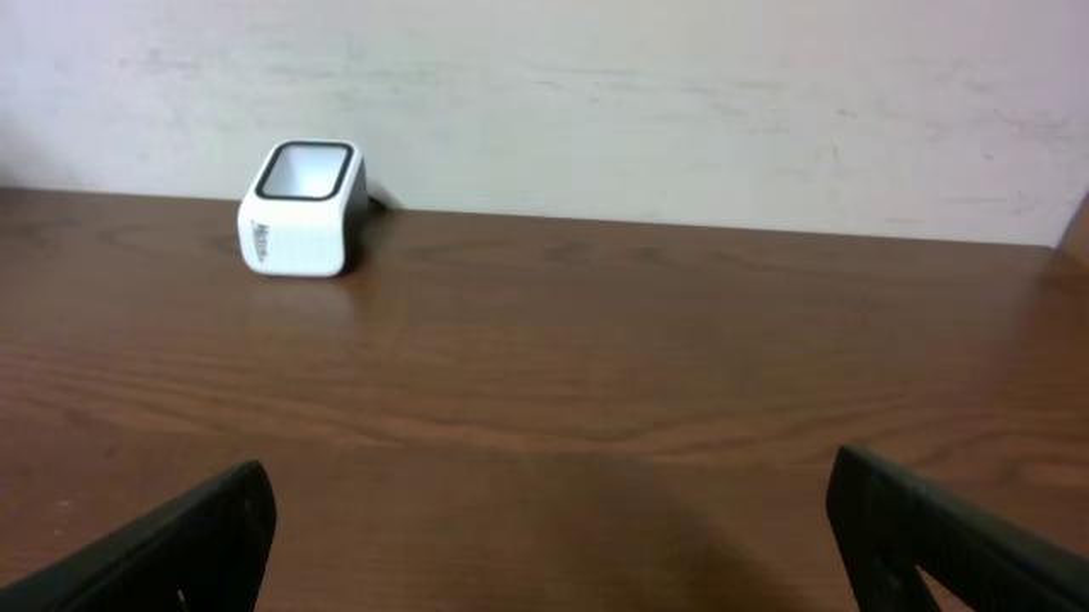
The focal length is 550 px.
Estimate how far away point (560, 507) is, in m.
0.286
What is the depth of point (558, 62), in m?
0.533
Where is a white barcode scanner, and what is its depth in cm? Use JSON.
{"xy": [308, 186], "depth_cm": 48.0}
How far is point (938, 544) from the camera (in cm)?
7.1
